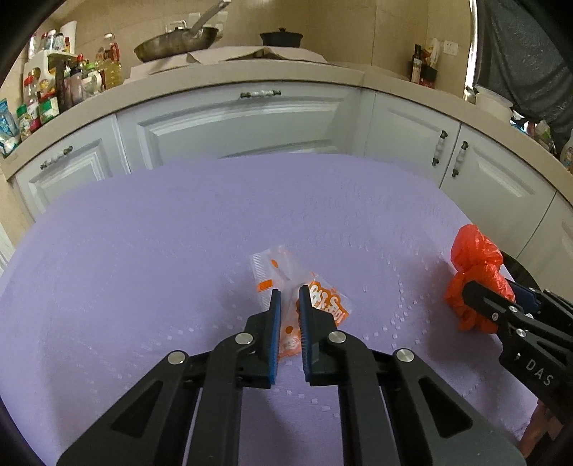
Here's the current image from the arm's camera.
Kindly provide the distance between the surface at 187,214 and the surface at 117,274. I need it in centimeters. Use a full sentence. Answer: The straight-line distance between the surface at 187,214 and the surface at 117,274 is 10 cm.
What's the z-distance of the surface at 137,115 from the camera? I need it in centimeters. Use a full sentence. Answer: The z-distance from the camera to the surface at 137,115 is 38 cm.
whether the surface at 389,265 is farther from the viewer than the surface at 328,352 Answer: yes
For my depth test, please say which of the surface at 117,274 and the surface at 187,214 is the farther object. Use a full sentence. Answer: Of the surface at 117,274 and the surface at 187,214, the more distant from the viewpoint is the surface at 187,214.
